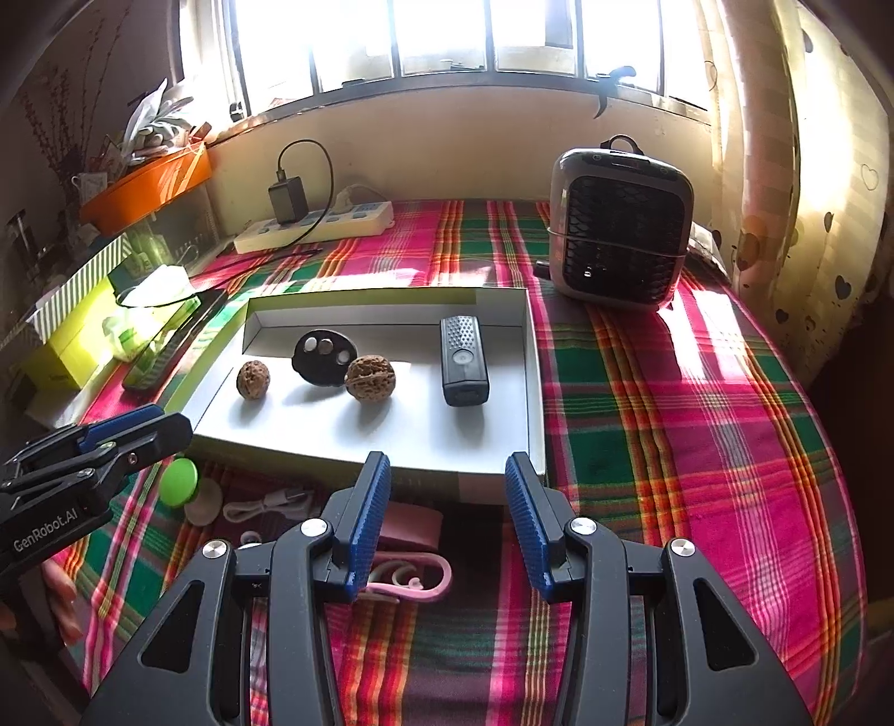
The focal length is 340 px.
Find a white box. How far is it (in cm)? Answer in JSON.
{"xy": [445, 452], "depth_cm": 18.8}
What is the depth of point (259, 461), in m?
0.17
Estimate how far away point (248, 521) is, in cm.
16.3
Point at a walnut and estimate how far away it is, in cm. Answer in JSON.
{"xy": [370, 379], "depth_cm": 20.1}
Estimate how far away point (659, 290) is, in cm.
23.5
